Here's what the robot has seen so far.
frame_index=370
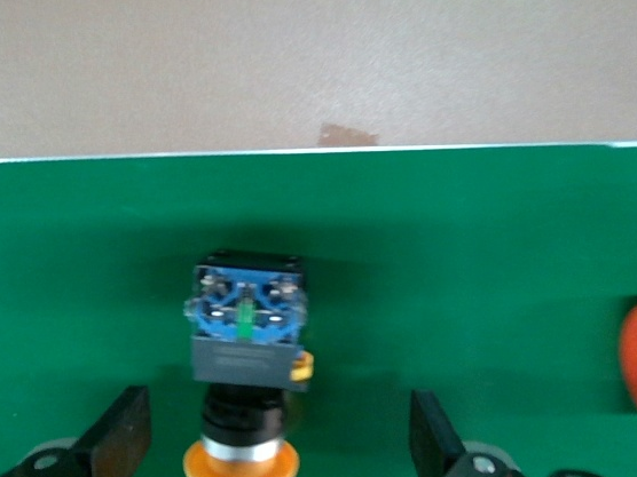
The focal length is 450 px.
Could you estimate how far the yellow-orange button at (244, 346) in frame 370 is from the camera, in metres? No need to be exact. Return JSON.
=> {"answer_m": 0.14}
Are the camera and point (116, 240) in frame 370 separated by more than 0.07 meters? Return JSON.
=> {"answer": true}
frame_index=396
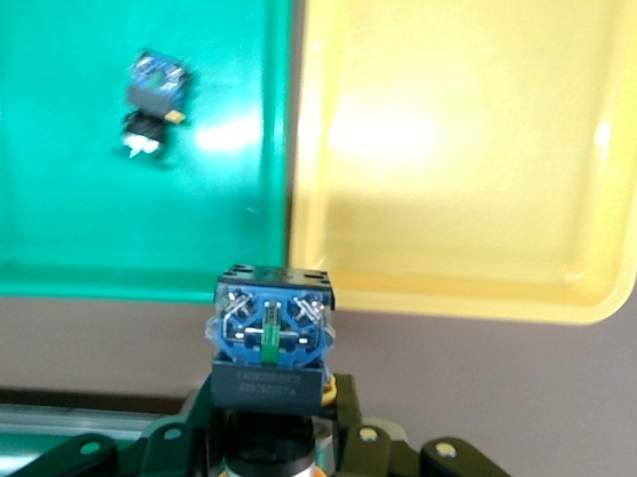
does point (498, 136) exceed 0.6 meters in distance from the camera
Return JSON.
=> {"answer": false}
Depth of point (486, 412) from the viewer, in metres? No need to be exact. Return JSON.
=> {"answer_m": 0.39}
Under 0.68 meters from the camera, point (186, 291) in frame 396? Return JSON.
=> {"answer": true}
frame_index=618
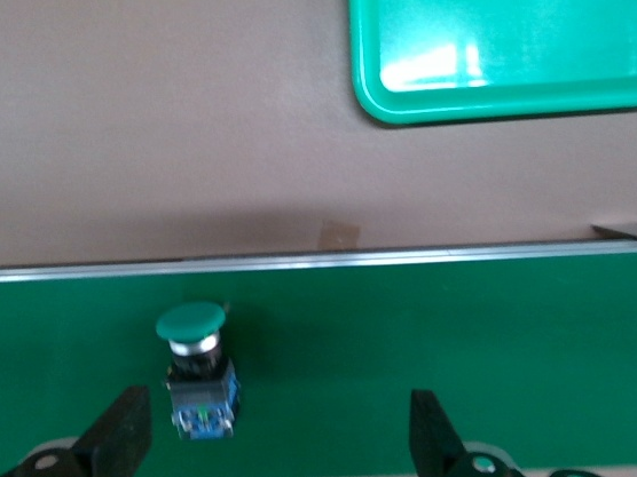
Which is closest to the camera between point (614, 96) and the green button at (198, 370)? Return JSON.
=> {"answer": "green button at (198, 370)"}
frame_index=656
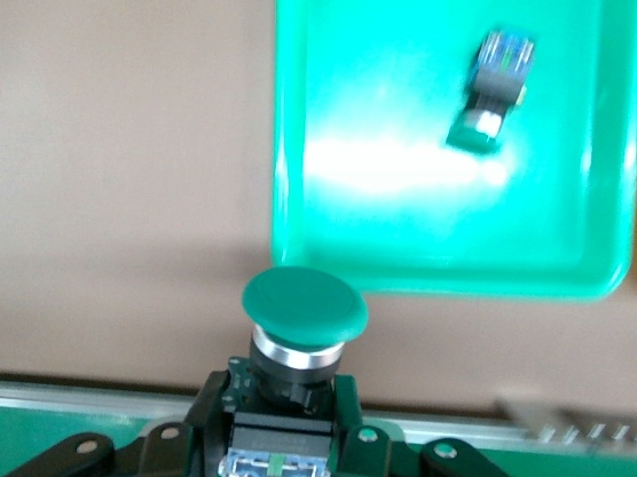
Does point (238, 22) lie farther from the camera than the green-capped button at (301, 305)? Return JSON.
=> {"answer": true}
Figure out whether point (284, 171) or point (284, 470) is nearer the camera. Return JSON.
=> {"answer": "point (284, 470)"}
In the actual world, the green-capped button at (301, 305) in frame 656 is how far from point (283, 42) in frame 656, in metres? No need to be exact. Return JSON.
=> {"answer_m": 0.24}
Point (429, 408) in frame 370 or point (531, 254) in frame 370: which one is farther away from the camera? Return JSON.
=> {"answer": "point (531, 254) in frame 370"}
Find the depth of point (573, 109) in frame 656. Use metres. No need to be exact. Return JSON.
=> {"answer_m": 0.32}
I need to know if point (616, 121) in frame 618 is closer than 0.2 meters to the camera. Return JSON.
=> {"answer": false}
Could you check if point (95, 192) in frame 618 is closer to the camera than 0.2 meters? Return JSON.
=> {"answer": false}
